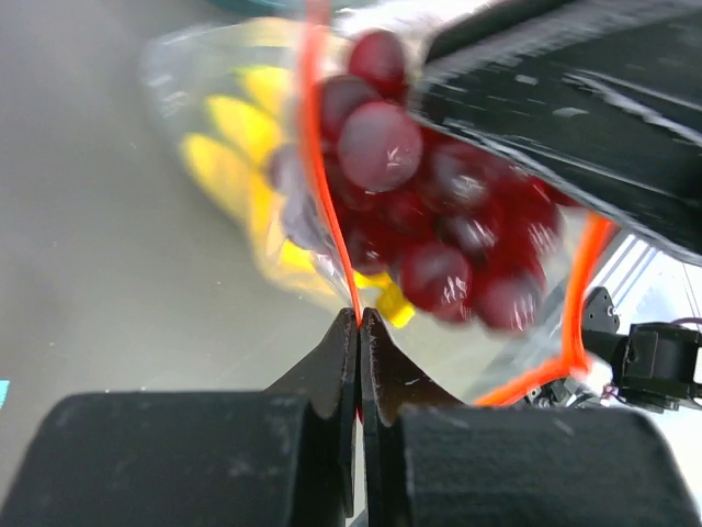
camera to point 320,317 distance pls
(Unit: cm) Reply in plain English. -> 35.8 centimetres.
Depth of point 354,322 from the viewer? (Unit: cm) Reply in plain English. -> 13.0 centimetres or so.
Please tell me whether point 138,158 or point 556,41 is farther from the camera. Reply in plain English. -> I think point 138,158.
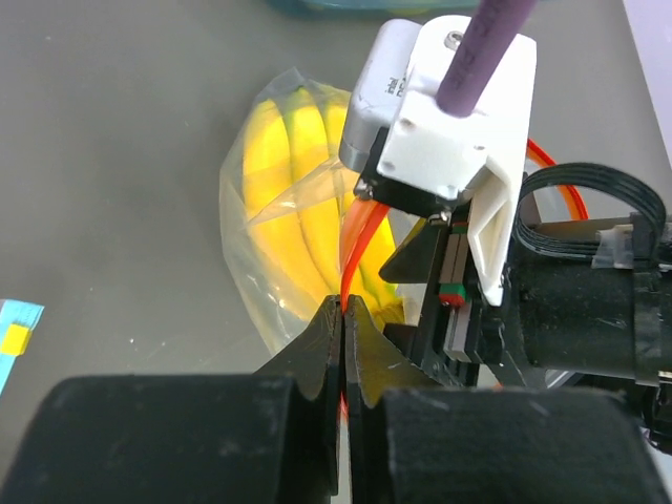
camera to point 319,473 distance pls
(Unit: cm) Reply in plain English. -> 6.4 centimetres.
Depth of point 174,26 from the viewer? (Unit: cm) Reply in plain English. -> 30.3 centimetres or so.
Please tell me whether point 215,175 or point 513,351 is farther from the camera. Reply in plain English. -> I think point 215,175.
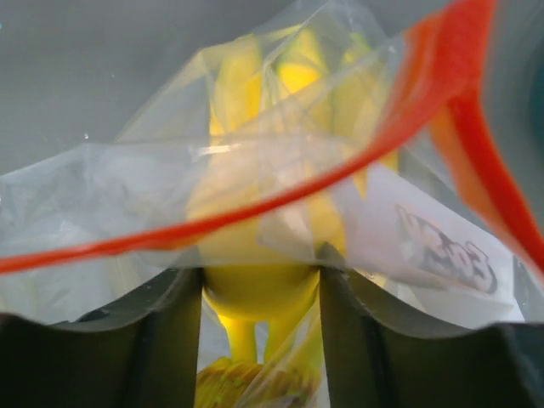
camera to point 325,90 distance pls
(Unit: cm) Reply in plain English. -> 18.4 centimetres.
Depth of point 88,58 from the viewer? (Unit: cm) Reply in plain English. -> 21.3 centimetres or so.
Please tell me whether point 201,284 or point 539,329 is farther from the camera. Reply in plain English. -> I think point 201,284.
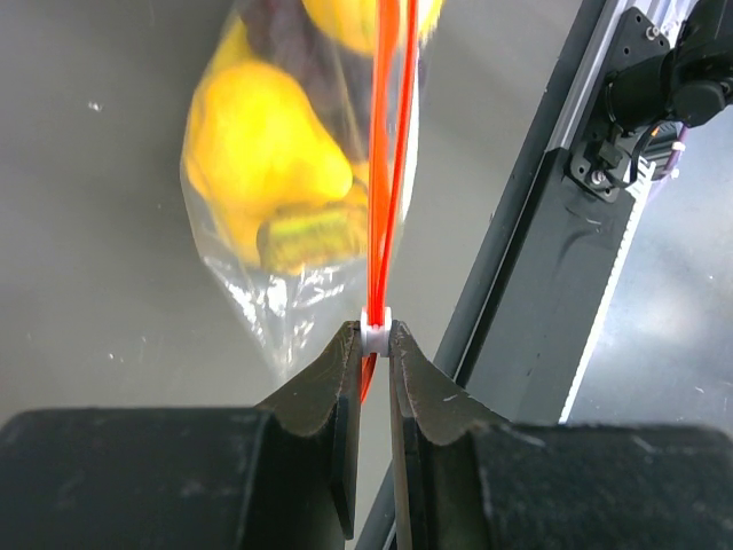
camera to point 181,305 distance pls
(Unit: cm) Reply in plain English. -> 29.9 centimetres.
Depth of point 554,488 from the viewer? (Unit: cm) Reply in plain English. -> 3.1 centimetres or so.
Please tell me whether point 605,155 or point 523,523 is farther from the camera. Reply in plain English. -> I think point 605,155.
